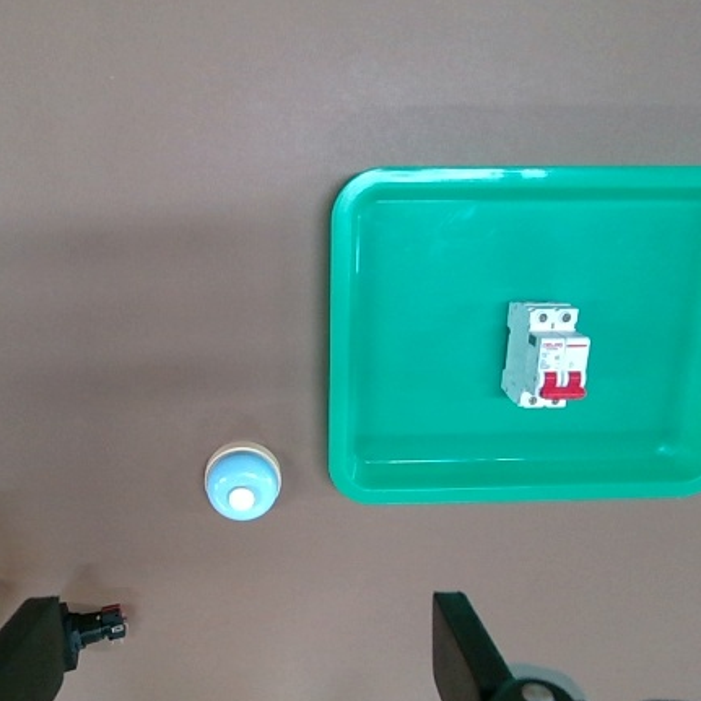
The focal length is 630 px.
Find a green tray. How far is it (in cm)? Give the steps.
Location: (350, 309)
Edge pixels: (556, 166), (556, 500)
Span in the image = 500 − 166 = 334 px
Actual span ≈ 26.5 cm
Depth = focal length × actual span / span in the image = 630 × 26.5 / 334 = 50.0 cm
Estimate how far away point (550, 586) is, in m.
0.580
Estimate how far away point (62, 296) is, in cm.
48.6
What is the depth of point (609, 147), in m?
0.462
